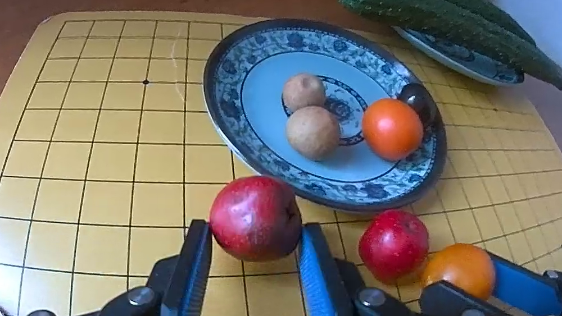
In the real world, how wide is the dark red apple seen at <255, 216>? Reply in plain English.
About 1.2 inches.
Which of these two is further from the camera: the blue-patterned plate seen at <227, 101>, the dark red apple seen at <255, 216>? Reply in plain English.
I think the blue-patterned plate.
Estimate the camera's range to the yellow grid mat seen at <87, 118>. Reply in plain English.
6.6 inches.
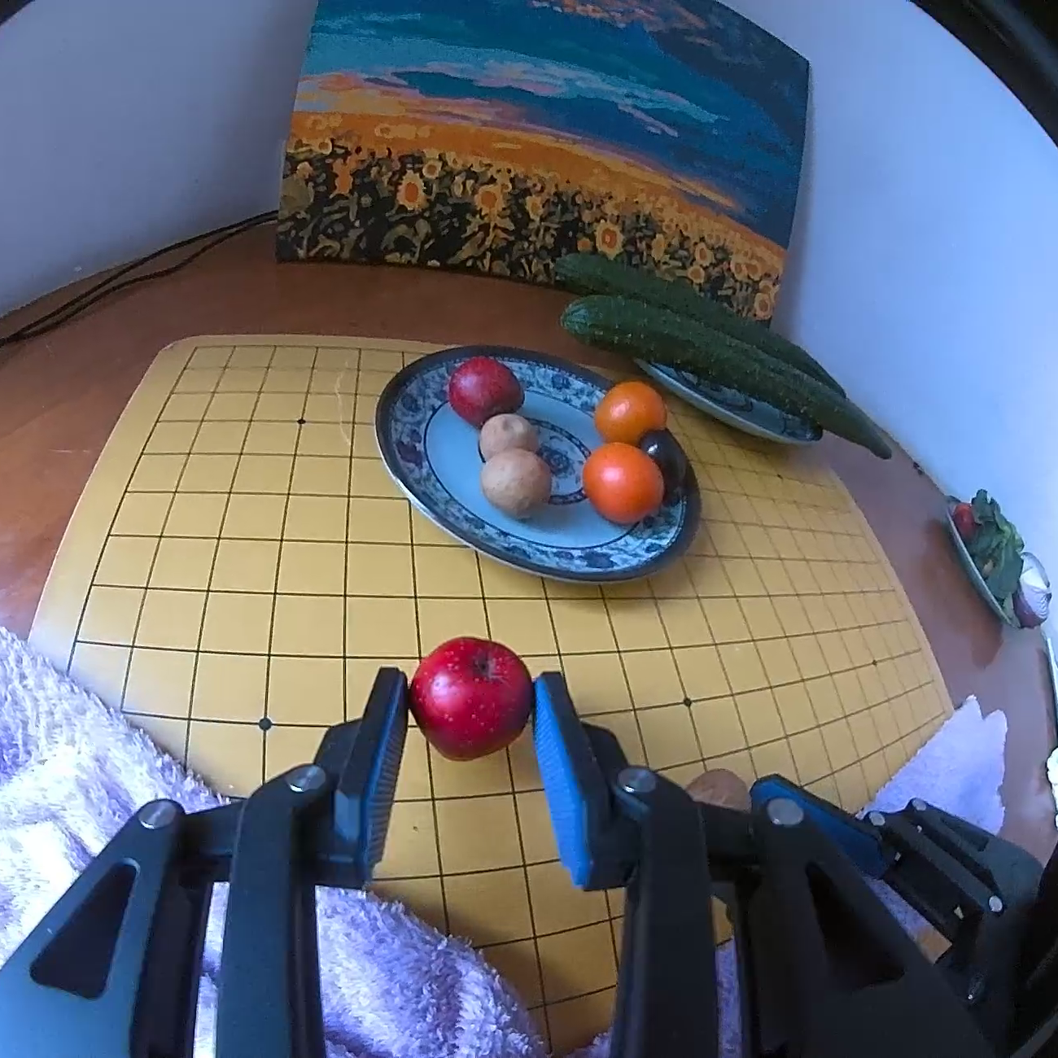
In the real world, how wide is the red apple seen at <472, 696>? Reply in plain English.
About 1.1 inches.
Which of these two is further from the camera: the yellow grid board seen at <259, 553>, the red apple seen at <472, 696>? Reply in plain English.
I think the yellow grid board.
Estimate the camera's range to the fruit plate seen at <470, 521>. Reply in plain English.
7.2 inches.
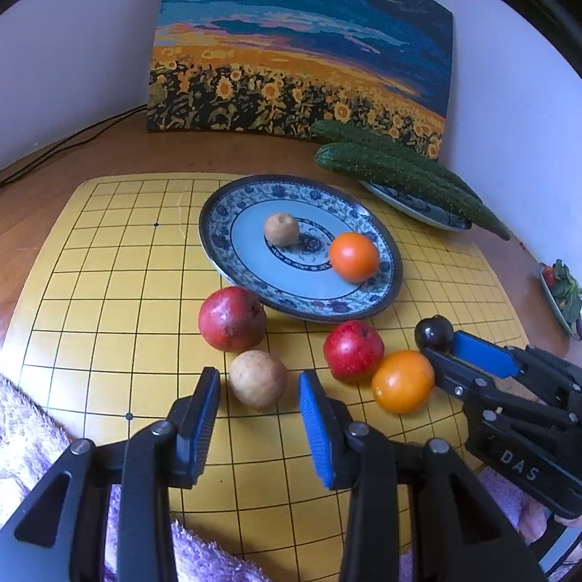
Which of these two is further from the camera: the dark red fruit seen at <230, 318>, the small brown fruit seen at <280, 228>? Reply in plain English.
I think the small brown fruit.
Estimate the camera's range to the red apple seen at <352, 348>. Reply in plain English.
4.8 inches.
